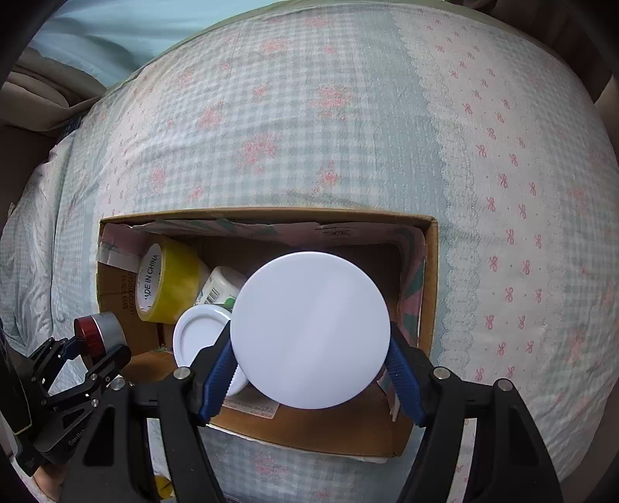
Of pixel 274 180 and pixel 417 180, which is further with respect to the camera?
pixel 274 180

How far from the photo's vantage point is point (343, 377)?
0.089 m

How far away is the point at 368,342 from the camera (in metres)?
0.090

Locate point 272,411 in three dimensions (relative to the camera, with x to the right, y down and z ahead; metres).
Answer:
(-0.032, 0.124, 0.171)

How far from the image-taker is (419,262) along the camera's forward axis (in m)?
0.137

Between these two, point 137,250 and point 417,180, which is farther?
point 137,250

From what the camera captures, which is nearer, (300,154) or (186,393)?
(186,393)

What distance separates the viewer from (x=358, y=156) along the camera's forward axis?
8.56 inches

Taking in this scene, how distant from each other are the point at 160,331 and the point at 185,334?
0.175 metres

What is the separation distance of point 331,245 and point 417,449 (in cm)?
26.3

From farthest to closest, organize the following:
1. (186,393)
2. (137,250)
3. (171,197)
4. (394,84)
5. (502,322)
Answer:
(171,197) > (137,250) > (394,84) > (502,322) > (186,393)

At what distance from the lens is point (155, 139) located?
0.289m

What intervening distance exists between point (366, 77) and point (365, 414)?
1.167 feet

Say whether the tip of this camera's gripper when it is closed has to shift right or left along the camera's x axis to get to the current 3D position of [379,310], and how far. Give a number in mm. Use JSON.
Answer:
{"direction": "right", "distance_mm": 27}

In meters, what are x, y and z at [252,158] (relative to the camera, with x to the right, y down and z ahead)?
(-0.065, -0.122, 0.244)

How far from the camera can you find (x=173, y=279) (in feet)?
0.650

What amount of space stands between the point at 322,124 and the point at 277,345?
231mm

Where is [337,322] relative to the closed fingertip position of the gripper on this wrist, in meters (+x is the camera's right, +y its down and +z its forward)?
(0.010, -0.014, -0.037)

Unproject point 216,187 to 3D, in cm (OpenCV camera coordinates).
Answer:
(-11.0, -9.2, 25.5)

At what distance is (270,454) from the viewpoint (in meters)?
0.237

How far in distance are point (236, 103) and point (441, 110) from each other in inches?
10.08

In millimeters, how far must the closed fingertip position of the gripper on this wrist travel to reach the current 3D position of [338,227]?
66

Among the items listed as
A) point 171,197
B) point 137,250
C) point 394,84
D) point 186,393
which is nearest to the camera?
point 186,393

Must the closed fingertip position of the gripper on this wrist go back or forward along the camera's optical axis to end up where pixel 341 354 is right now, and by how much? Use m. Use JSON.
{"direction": "back", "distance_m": 0.039}

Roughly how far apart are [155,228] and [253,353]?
0.576 ft

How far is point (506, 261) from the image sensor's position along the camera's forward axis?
0.184 m

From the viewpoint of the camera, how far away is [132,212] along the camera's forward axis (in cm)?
29.6
